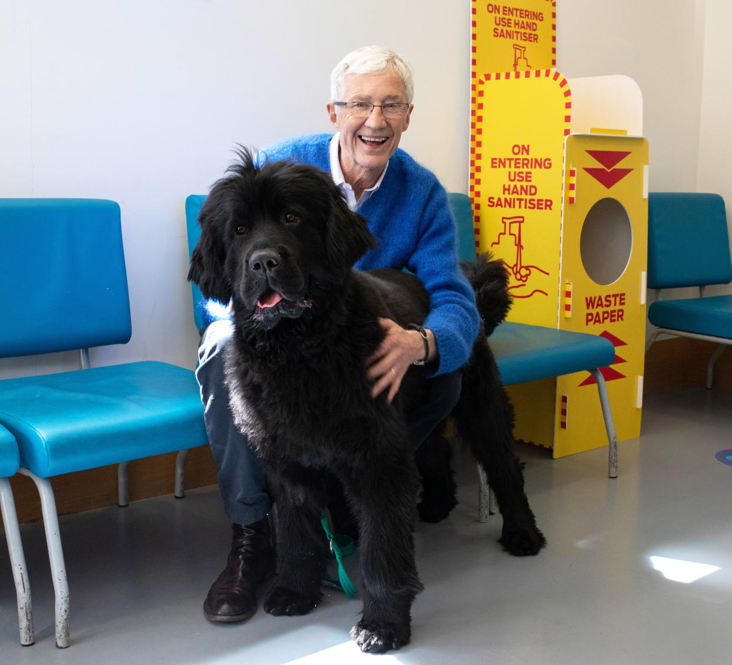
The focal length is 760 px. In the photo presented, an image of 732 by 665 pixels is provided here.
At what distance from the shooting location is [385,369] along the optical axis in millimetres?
1600

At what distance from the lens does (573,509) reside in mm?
2549

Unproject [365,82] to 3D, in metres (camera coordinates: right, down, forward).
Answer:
(0.00, -0.63, 1.90)

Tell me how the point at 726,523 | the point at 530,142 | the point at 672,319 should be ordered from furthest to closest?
the point at 672,319 → the point at 530,142 → the point at 726,523

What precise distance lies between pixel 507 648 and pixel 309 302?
91 centimetres

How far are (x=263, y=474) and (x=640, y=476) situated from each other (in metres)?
1.65

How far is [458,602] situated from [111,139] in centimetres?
174

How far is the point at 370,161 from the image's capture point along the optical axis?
76.1 inches

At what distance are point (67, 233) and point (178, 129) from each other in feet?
1.90

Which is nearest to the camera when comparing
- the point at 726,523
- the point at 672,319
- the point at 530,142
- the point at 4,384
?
the point at 4,384

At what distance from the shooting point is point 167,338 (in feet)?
8.55

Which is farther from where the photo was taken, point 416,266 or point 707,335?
point 707,335

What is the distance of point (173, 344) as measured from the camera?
262 centimetres

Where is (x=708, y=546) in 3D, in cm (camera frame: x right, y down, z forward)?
(102, 64, 226)

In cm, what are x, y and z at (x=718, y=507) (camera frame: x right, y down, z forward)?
(120, 59, 256)

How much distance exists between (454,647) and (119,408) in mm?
939

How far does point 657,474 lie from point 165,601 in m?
1.89

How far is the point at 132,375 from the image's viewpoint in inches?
82.6

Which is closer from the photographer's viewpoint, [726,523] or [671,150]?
[726,523]

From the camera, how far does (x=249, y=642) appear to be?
172 cm

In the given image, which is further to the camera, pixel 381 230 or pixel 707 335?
pixel 707 335

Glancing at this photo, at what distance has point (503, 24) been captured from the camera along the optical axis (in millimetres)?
3357

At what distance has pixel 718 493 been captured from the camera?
8.82 feet
